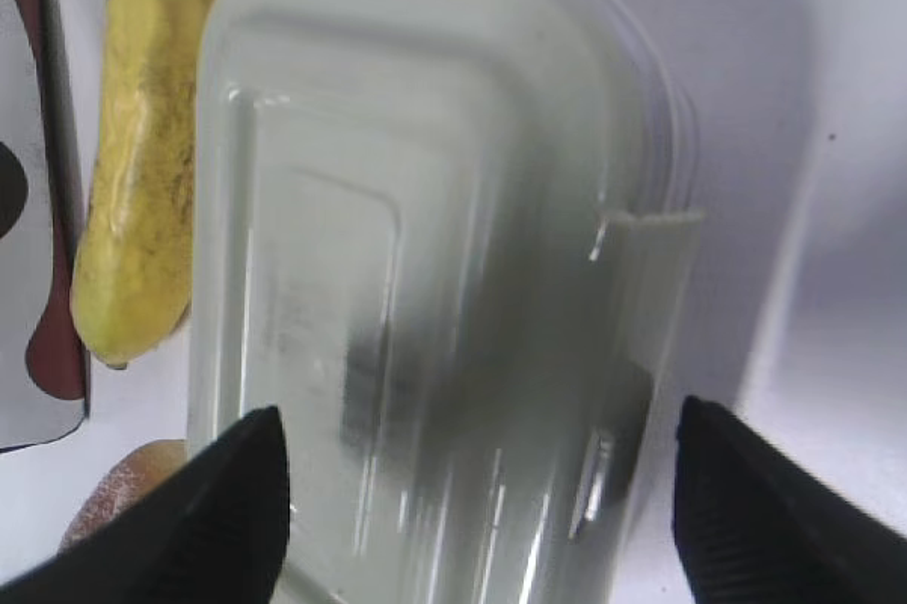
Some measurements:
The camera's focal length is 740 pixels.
Q: Is 'go right' good advice for getting the gripper to the banana at pixel x=132, y=268, judging by the camera view?
A: no
Q: Would at least one of these be false in the camera view: 'the bread at pixel x=142, y=471 is left of the gripper', 'the gripper is right of the bread at pixel x=142, y=471'?
A: no
Q: Which half of the photo could be discarded by mistake without losing the bread at pixel x=142, y=471, right or left?
A: right
